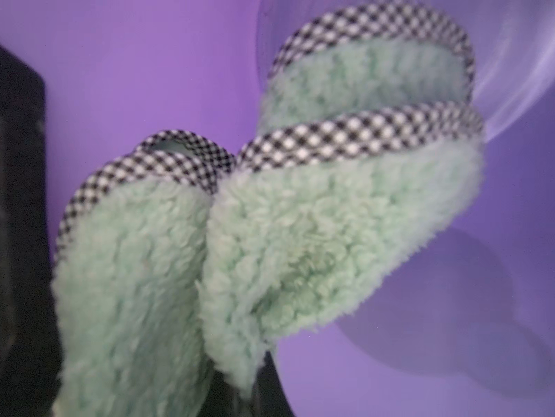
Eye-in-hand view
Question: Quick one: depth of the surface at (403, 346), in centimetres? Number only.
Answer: 20.4

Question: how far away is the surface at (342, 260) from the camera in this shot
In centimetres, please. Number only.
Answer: 6.7

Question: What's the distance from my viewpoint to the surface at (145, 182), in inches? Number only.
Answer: 2.3

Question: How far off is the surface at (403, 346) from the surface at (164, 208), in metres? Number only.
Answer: 0.221

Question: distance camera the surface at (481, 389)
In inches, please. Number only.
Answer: 7.6

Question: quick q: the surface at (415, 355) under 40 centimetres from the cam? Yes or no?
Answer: yes

